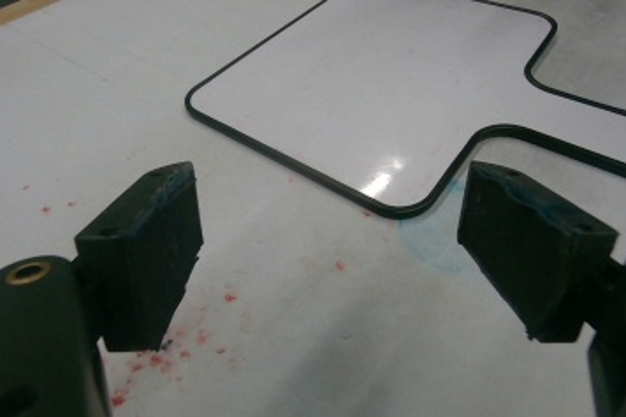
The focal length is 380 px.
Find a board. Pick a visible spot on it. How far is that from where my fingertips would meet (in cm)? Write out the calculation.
Where the fingertips would meet: pixel (328, 194), depth ≈ 10.8 cm
Board: pixel (396, 80), depth ≈ 22.7 cm
Ahead = object depth − fingertip depth = 22.7 − 10.8 = 11.9 cm
Right of the fingertips ≈ 4.6 cm
Down from the fingertips ≈ -7.4 cm
Total distance = √(ahead² + right² + down²) = √(11.9² + 4.6² + (-7.4)²) = 14.7 cm
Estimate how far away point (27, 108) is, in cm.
24.2
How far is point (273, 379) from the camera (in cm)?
13.1
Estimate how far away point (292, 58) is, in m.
0.25
